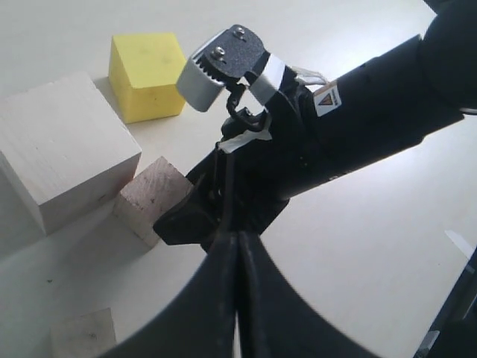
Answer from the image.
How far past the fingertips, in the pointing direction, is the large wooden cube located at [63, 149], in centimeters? approximately 14 centimeters
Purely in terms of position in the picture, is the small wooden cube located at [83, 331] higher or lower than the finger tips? lower
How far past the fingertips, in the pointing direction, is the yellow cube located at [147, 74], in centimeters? approximately 24 centimeters
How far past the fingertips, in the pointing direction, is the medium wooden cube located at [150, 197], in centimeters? approximately 16 centimeters
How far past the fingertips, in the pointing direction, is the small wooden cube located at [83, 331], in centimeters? approximately 9 centimeters
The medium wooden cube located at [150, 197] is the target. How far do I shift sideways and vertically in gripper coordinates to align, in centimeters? left: 7 centimeters; down: 6 centimeters
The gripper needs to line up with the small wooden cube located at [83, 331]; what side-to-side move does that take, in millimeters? left: 105 millimeters
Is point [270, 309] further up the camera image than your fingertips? no
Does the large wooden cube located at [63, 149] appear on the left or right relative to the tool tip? left
